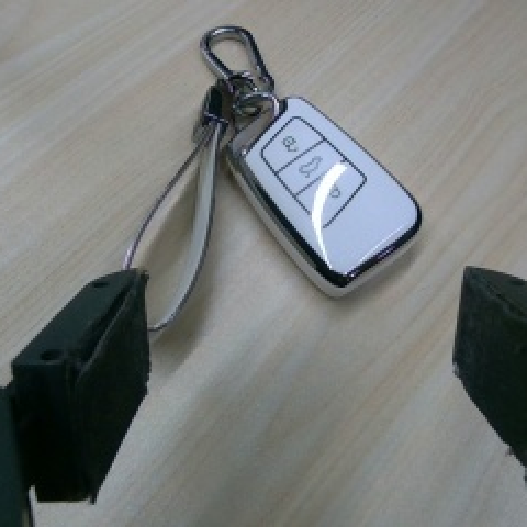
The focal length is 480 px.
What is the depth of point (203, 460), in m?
0.127
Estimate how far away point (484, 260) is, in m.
0.155
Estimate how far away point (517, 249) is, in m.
0.157
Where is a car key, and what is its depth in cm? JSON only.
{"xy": [339, 211], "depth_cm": 14.4}
